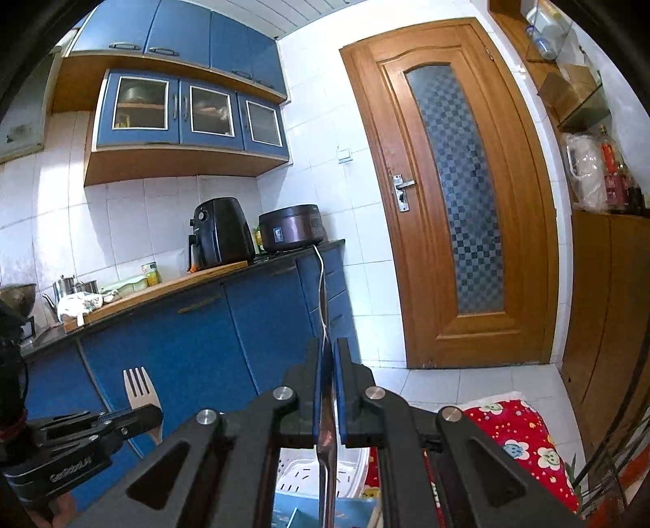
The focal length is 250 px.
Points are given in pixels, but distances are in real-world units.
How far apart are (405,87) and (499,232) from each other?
840 millimetres

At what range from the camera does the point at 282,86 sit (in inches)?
46.28

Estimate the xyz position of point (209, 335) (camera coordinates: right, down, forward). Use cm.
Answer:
(-33.4, 15.2, 65.0)

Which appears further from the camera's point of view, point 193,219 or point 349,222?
point 349,222

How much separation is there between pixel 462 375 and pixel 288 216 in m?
1.202

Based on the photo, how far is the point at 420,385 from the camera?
3.818 feet

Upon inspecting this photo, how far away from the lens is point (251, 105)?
3.509ft

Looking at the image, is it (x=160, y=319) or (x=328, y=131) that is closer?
(x=160, y=319)

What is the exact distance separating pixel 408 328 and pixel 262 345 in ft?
2.613

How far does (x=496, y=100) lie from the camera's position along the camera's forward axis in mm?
724

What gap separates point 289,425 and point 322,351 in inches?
1.71

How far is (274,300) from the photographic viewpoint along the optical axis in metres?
0.895

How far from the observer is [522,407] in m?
0.235

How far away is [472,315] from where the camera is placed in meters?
1.079

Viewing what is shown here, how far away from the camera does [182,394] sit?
544mm

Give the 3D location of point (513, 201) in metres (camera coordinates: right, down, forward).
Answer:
(0.850, -0.365, 0.849)

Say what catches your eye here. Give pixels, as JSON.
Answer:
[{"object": "thin metal utensil", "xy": [322, 293]}]
